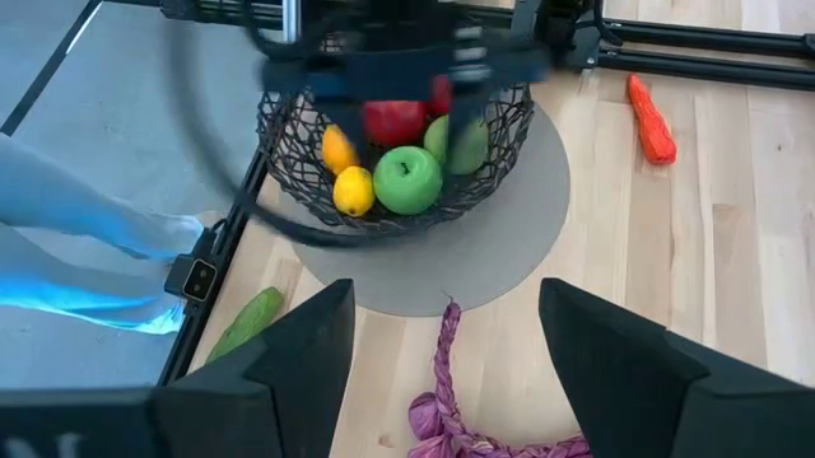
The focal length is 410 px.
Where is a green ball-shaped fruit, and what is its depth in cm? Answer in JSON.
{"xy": [409, 169], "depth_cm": 45.9}
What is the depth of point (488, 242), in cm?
49.7
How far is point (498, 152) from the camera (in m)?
0.492
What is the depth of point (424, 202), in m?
0.471
